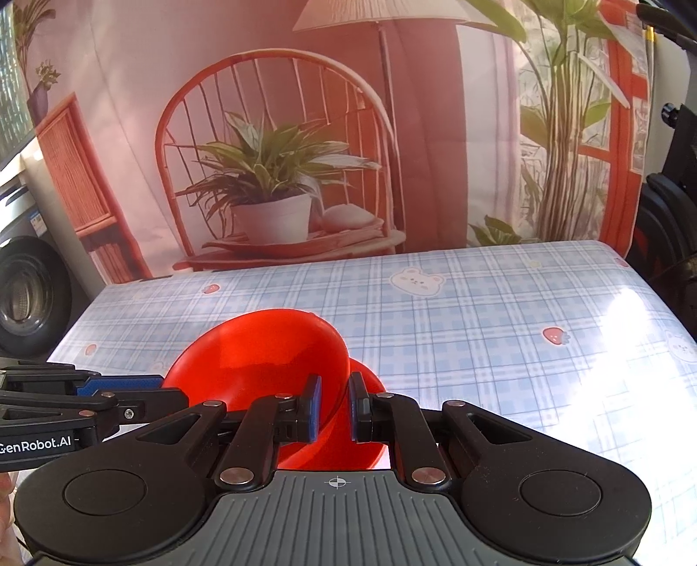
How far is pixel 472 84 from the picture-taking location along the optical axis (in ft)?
1.211

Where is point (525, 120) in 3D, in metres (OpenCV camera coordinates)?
(0.305, -0.290, 0.391)

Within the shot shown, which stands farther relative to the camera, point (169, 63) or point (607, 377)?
point (169, 63)

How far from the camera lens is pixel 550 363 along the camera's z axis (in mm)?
259

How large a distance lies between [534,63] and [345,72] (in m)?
0.298

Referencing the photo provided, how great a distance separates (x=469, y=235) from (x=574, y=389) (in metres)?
0.379

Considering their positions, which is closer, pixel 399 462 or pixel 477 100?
pixel 399 462

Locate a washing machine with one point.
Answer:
(25, 296)

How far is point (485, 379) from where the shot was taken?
268 millimetres

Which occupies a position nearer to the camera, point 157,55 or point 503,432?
point 503,432

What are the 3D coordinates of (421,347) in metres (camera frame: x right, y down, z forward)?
(0.088, 0.044, 0.313)

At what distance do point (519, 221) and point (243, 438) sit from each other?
1.966ft

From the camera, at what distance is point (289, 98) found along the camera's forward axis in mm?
416

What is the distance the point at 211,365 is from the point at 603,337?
1.220 ft

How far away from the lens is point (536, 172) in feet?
1.440

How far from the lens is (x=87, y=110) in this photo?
1.336ft

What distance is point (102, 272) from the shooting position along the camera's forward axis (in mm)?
674

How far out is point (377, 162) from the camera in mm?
480
